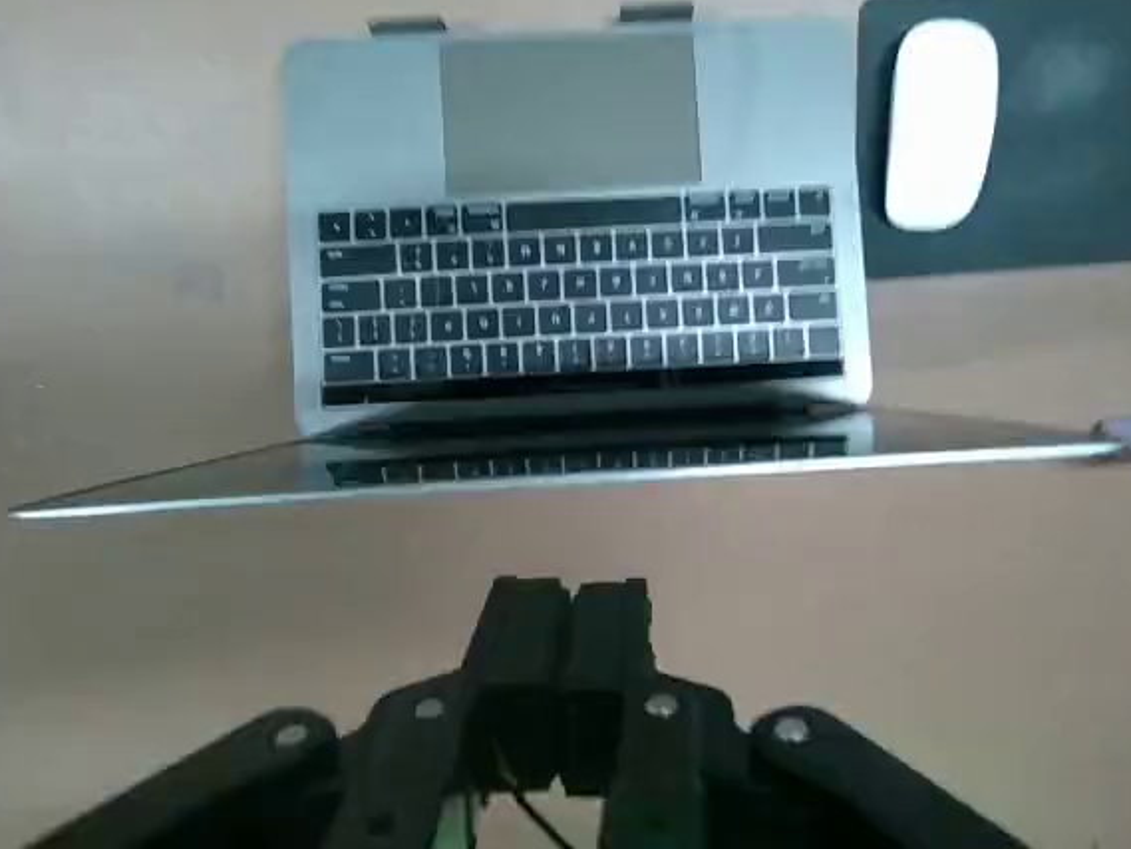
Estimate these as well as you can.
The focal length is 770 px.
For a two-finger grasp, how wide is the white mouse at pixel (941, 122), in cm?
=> approximately 6cm
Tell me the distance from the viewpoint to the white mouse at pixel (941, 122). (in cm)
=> approximately 42cm
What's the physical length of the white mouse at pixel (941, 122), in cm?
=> approximately 11cm
